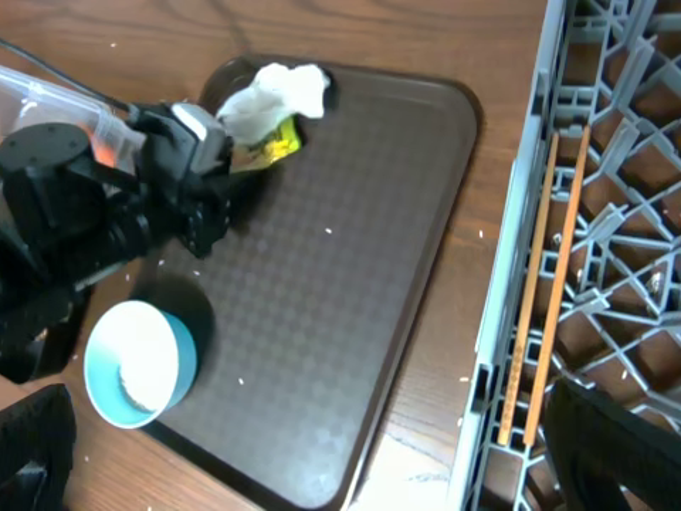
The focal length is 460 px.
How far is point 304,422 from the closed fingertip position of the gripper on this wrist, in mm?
341

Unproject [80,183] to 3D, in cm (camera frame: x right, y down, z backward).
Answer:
(-17.8, -4.9, -30.3)

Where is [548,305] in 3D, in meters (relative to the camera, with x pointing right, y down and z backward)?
(0.154, 0.037, -0.351)

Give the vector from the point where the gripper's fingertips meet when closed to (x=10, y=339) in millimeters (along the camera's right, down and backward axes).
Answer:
(-219, 23, -203)

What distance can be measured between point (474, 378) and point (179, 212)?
267 mm

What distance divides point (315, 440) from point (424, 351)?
126mm

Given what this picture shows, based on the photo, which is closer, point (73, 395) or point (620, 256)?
point (620, 256)

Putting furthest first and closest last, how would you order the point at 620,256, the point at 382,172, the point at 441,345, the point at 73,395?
1. the point at 73,395
2. the point at 382,172
3. the point at 441,345
4. the point at 620,256

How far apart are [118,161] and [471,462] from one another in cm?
42.2

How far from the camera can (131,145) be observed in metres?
0.47

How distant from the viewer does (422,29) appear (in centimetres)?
44.1

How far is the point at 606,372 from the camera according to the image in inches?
13.40

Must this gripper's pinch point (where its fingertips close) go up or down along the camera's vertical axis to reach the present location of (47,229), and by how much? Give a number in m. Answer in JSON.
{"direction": "up", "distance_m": 0.052}

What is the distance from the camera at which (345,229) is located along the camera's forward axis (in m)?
0.43

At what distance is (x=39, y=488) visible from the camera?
0.08 meters

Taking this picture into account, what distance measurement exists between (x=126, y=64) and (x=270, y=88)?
24.2cm

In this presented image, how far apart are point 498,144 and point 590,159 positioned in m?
0.07

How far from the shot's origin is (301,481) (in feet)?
1.33

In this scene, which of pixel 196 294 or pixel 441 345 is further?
pixel 196 294

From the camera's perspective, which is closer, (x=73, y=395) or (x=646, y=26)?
(x=646, y=26)

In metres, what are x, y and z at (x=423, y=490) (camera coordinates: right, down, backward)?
(0.066, 0.189, -0.375)

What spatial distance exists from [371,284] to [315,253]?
62mm

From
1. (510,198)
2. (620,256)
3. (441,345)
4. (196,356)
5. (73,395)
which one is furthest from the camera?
(73,395)

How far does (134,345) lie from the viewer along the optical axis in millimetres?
473

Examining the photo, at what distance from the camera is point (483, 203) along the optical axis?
1.300 ft

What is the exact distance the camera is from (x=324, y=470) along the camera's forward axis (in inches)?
15.79

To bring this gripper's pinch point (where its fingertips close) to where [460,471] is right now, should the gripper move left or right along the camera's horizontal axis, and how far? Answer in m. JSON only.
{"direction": "right", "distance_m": 0.077}
